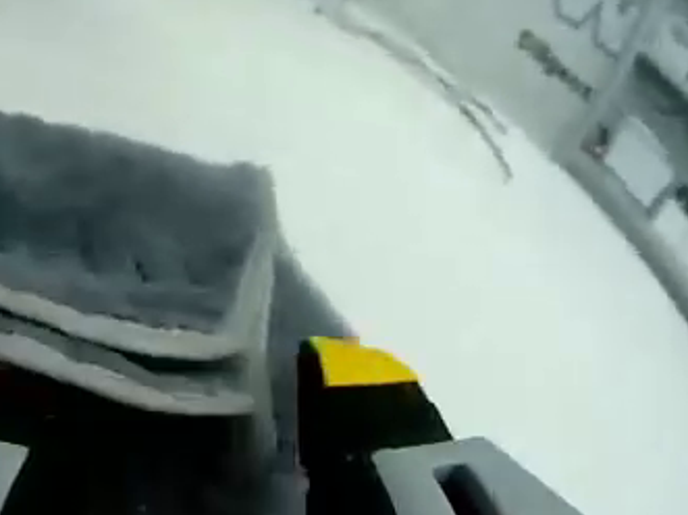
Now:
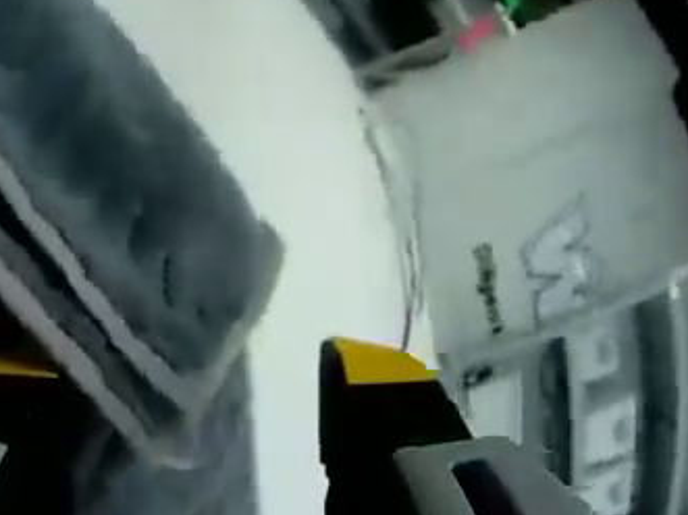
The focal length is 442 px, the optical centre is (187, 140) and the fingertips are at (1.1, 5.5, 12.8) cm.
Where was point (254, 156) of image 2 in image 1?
[225, 118]
